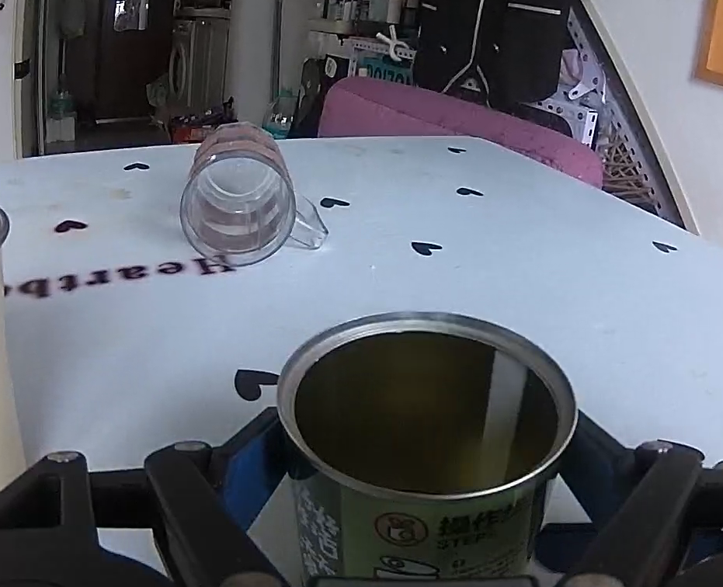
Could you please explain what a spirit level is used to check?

A spirit level is used to check whether a surface is perfectly horizontal or vertical.

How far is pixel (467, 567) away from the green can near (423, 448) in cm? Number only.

4.7

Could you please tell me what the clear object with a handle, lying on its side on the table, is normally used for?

It is normally used for holding drinks.

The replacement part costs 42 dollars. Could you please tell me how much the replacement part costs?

The replacement part costs 42 dollars.

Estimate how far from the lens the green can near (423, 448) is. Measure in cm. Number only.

15.8

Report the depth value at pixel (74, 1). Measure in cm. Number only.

323.0

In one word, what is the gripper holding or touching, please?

Can

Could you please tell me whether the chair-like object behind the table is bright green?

No, it's pink.

